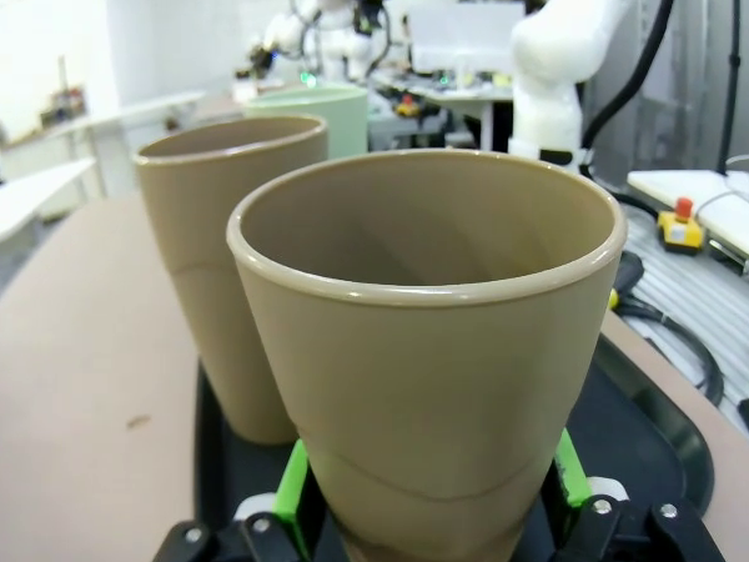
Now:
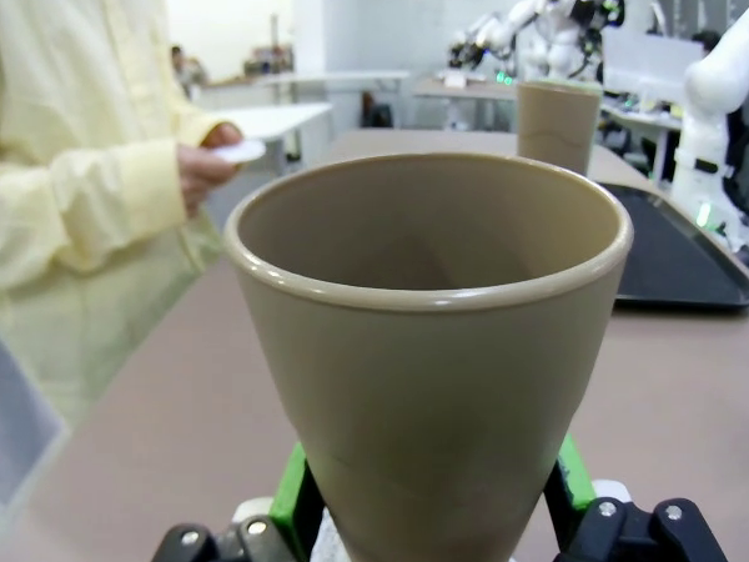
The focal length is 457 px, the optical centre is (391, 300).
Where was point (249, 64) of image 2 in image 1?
[45, 114]
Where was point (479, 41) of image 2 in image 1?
[267, 44]
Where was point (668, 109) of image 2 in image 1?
[490, 79]
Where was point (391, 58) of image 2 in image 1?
[190, 77]
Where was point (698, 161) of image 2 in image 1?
[543, 152]
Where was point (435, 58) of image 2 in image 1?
[235, 69]
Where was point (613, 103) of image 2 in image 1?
[427, 83]
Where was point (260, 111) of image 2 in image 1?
[20, 186]
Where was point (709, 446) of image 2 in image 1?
out of view
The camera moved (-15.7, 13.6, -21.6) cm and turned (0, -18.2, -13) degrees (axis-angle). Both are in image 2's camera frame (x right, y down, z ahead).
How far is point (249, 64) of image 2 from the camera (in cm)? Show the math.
Match in image 1: (45, 114)
Lens distortion: too large to triangulate
Estimated depth ≈ 387.7 cm
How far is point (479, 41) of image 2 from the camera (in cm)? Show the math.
Match in image 1: (267, 44)
Lens distortion: too large to triangulate
Estimated depth ≈ 203.9 cm
